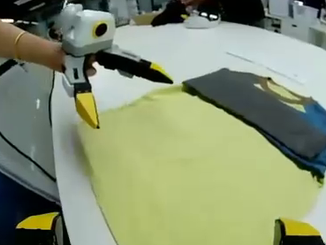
<question>Who's closer to the camera, the shirt near (274, 117) or pixel (53, 4)?
(1) the shirt near (274, 117)
(2) pixel (53, 4)</question>
<answer>(1) the shirt near (274, 117)</answer>
<question>Who's closer to the camera, pixel (111, 184) or pixel (297, 193)?
(1) pixel (297, 193)
(2) pixel (111, 184)</question>
<answer>(1) pixel (297, 193)</answer>
<question>Who's closer to the camera, pixel (218, 230) or pixel (277, 126)?
(1) pixel (218, 230)
(2) pixel (277, 126)</question>
<answer>(1) pixel (218, 230)</answer>
<question>Who's closer to the camera, pixel (242, 141) or pixel (174, 217)?
(1) pixel (242, 141)
(2) pixel (174, 217)</question>
<answer>(2) pixel (174, 217)</answer>
<question>Determine the distance from pixel (297, 193) to the shirt near (274, 117).
(1) 24.9 cm
(2) 15.4 cm
(3) 6.0 cm
(4) 9.6 cm</question>
<answer>(2) 15.4 cm</answer>
